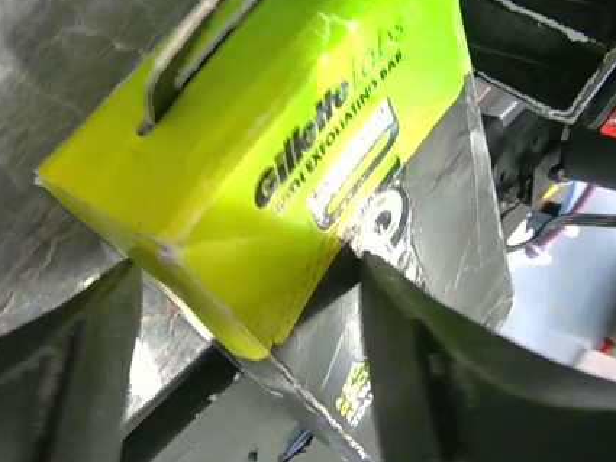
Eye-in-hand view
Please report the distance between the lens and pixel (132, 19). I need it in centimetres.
about 13.3 cm
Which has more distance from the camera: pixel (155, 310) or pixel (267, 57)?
pixel (155, 310)
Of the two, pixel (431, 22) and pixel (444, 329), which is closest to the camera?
pixel (444, 329)
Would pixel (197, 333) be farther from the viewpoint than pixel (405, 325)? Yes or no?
yes
